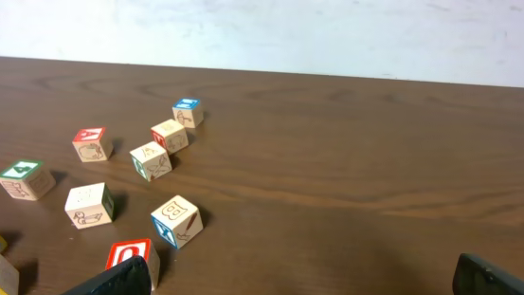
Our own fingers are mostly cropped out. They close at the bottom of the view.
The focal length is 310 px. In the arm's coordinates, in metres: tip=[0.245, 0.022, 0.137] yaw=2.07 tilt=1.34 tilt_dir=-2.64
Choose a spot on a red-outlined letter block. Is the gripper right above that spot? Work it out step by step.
Red-outlined letter block: pixel (130, 248)
Going straight down, the gripper lands: below the picture
Offset right in the picture ~ -0.133 m
Offset up in the picture ~ 0.099 m
Picture right, in the arm's axes = (cos(yaw), sin(yaw)) = (cos(2.07), sin(2.07)) = (-0.479, 0.878)
Picture up, in the arm's axes = (-sin(yaw), cos(yaw)) = (-0.878, -0.479)
Move = offset right * picture right + offset up * picture up = -0.133 * (-0.479, 0.878) + 0.099 * (-0.878, -0.479) = (-0.023, -0.164) m
Goal = tip + move = (0.245, 0.022) + (-0.023, -0.164) = (0.222, -0.142) m
Distance to move = sqrt((-0.023)**2 + (-0.164)**2) = 0.166 m
Lined up (within 0.02 m)? 0.166 >= 0.02, so no
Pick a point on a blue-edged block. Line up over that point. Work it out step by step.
Blue-edged block: pixel (176, 220)
Going straight down, the gripper lands: below the picture
Offset right in the picture ~ -0.105 m
Offset up in the picture ~ 0.128 m
Picture right, in the arm's axes = (cos(yaw), sin(yaw)) = (cos(2.07), sin(2.07)) = (-0.479, 0.878)
Picture up, in the arm's axes = (-sin(yaw), cos(yaw)) = (-0.878, -0.479)
Move = offset right * picture right + offset up * picture up = -0.105 * (-0.479, 0.878) + 0.128 * (-0.878, -0.479) = (-0.062, -0.154) m
Goal = tip + move = (0.245, 0.022) + (-0.062, -0.154) = (0.183, -0.132) m
Distance to move = sqrt((-0.062)**2 + (-0.154)**2) = 0.166 m
Lined up already (within 0.02 m)? 0.166 >= 0.02, so no
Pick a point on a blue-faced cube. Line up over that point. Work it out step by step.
Blue-faced cube: pixel (187, 113)
Going straight down, the gripper lands: below the picture
Offset right in the picture ~ -0.150 m
Offset up in the picture ~ 0.319 m
Picture right, in the arm's axes = (cos(yaw), sin(yaw)) = (cos(2.07), sin(2.07)) = (-0.479, 0.878)
Picture up, in the arm's axes = (-sin(yaw), cos(yaw)) = (-0.878, -0.479)
Move = offset right * picture right + offset up * picture up = -0.150 * (-0.479, 0.878) + 0.319 * (-0.878, -0.479) = (-0.208, -0.285) m
Goal = tip + move = (0.245, 0.022) + (-0.208, -0.285) = (0.037, -0.263) m
Distance to move = sqrt((-0.208)**2 + (-0.285)**2) = 0.353 m
Lined up already (within 0.02 m)? 0.353 >= 0.02, so no
